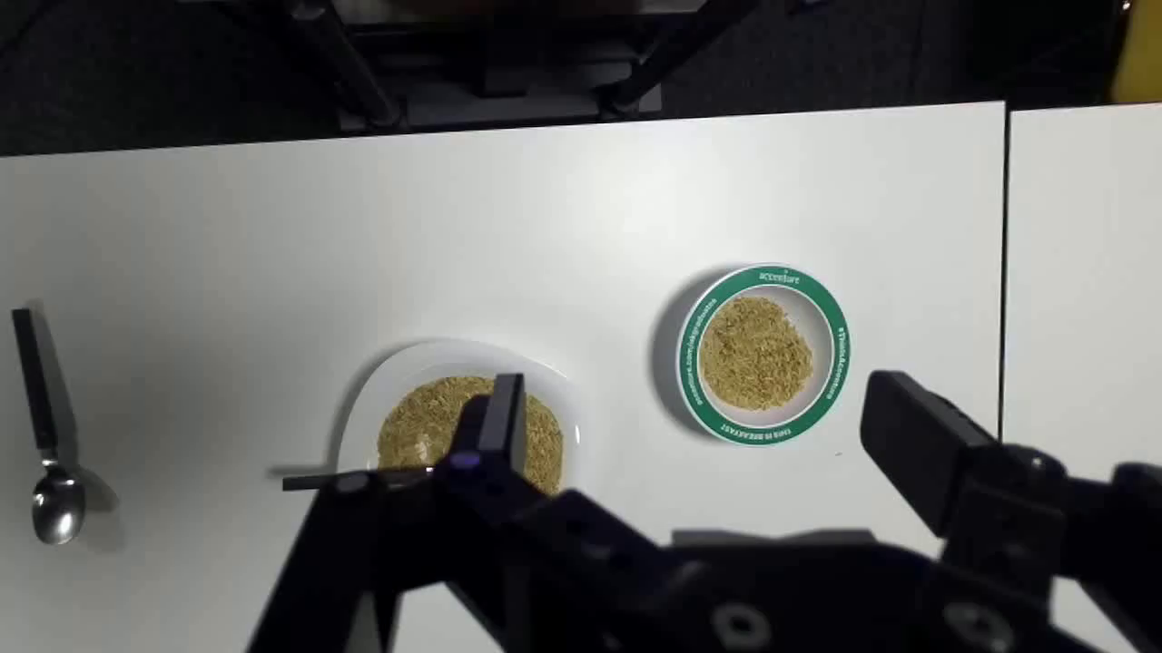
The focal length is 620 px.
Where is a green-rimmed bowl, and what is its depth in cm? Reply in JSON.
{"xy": [776, 282], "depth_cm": 55.0}
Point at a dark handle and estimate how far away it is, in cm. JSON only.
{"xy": [30, 356], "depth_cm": 48.7}
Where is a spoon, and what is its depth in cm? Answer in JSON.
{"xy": [58, 492], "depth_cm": 49.5}
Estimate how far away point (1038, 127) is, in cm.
61.8
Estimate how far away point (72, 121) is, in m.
1.16
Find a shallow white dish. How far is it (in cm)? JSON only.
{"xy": [438, 359], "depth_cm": 52.1}
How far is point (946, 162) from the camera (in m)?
0.60
